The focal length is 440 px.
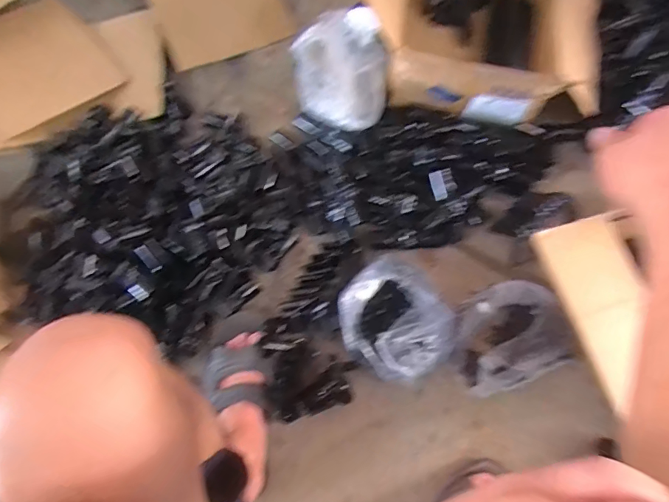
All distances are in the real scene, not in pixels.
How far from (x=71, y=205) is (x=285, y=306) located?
1.395ft

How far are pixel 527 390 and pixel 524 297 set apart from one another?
147 mm

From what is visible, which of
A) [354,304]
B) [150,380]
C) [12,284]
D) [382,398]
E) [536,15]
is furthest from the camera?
[536,15]

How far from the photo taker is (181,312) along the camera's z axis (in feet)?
2.369

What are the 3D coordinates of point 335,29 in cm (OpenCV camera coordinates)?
(0.1, -43.5, 86.7)

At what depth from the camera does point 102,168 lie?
2.576ft

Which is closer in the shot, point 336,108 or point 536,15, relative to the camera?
point 336,108

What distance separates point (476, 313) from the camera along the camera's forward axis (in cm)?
72.6

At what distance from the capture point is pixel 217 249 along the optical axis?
2.480 feet

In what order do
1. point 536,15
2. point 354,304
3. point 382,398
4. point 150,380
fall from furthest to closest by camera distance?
1. point 536,15
2. point 382,398
3. point 354,304
4. point 150,380

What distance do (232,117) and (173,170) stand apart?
0.164 m

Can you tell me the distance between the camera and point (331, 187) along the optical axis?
2.662 feet

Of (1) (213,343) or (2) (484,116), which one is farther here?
(2) (484,116)

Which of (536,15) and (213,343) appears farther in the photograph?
(536,15)

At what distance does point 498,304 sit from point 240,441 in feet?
1.500

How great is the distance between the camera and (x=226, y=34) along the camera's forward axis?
953 mm

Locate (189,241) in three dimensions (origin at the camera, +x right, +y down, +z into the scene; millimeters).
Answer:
(-248, -15, 740)

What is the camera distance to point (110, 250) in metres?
0.724

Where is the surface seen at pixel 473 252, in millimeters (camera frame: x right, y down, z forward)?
(252, 4, 800)

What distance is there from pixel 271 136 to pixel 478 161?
39.7 centimetres

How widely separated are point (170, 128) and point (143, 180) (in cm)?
13.8

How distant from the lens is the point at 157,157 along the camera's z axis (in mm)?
825

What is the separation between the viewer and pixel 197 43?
924 millimetres
